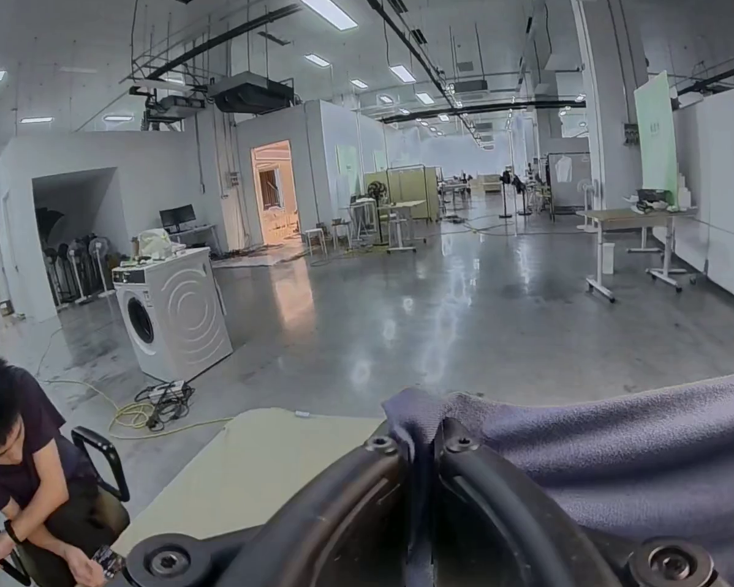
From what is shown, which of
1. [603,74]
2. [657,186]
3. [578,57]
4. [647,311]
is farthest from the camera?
[578,57]

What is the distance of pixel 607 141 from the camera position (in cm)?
417.9

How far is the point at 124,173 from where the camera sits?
17.646 ft

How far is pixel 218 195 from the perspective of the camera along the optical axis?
6.72 meters

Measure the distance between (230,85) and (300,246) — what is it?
3.37m

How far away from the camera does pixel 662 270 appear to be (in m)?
2.65

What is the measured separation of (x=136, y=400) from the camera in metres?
2.06

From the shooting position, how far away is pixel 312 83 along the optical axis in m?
6.67

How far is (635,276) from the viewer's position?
2.80 meters

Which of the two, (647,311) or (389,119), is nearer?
(647,311)

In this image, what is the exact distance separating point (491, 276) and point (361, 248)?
290.6 cm

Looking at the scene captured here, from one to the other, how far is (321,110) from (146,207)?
3.91 metres

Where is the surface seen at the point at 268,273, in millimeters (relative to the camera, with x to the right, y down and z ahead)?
(-1534, -287, 5286)

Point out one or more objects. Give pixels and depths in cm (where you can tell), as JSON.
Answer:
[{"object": "washing machine", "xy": [174, 319], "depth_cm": 214.4}, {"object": "seated person", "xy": [13, 466]}]

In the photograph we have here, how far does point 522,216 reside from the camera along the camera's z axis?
20.393 feet

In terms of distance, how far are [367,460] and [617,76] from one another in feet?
20.76

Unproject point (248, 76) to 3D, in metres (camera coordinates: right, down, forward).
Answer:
(-2.275, -3.832, 5.308)

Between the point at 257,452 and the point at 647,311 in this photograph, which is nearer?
the point at 257,452
